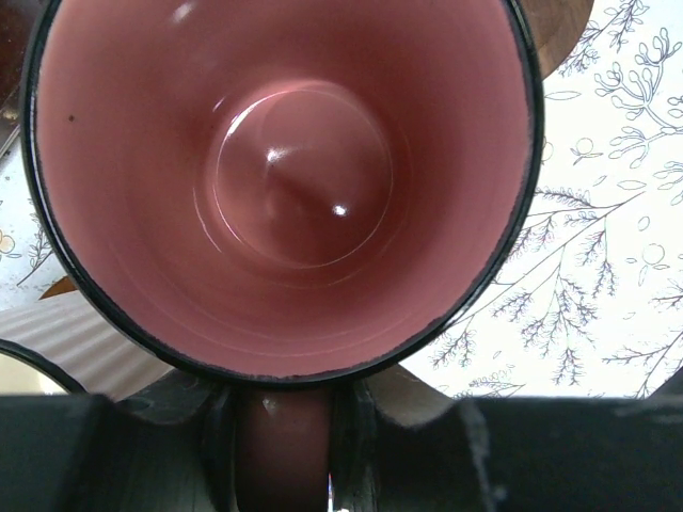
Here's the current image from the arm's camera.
The segment joining the pink cup seen at (286, 181) and the surface at (30, 318) has a length of 0.08 m.
The camera sees the surface at (274, 277) at a depth of 0.13 m.
Looking at the surface at (69, 379) and the pink cup seen at (286, 181), the one further back is the pink cup seen at (286, 181).
In this image, the depth of the surface at (143, 313) is roughly 0.09 m.
The surface at (339, 208) appears at a camera distance of 0.14 m.
The surface at (446, 31) appears at a camera distance of 0.09 m.
From the surface at (274, 277) to the surface at (210, 149) it is 0.04 m.
